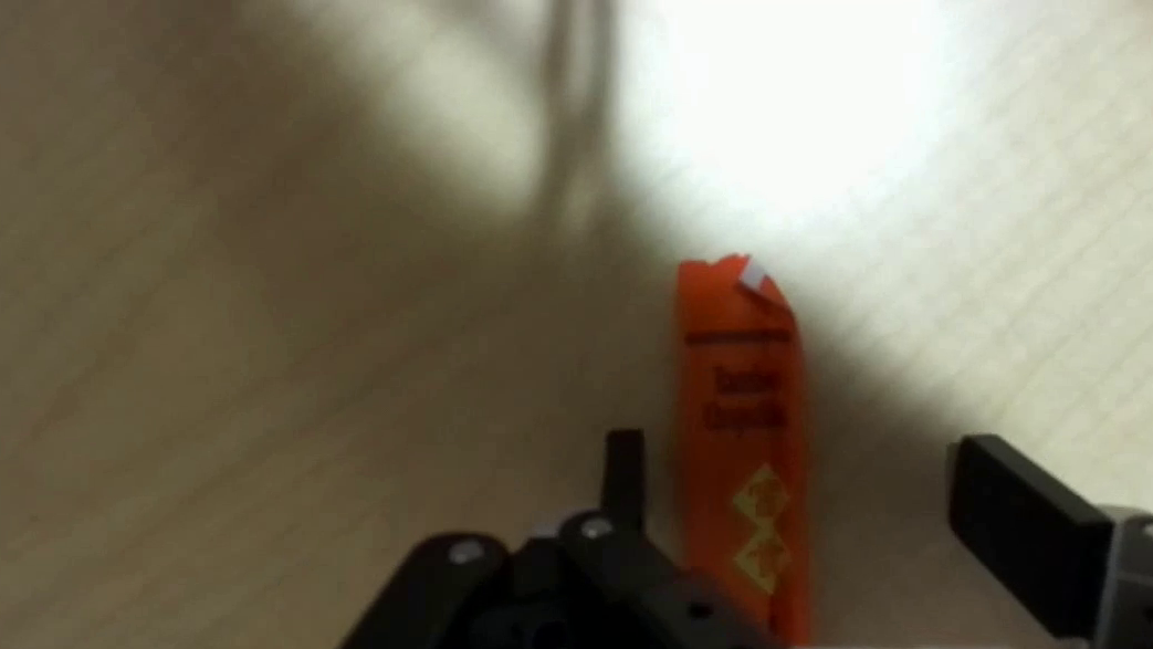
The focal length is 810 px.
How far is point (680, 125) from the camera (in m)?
0.163
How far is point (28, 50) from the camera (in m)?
0.168
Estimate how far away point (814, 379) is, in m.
0.167
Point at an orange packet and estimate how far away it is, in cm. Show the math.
Position in the image: (741, 482)
Edges: (679, 452), (806, 449)
Size in the image = √((806 - 679)² + (452 - 449)²) = 127 px
Physical size ≈ 2.6 cm
Depth = focal length × physical size / size in the image = 810 × 2.6 / 127 = 16.6 cm
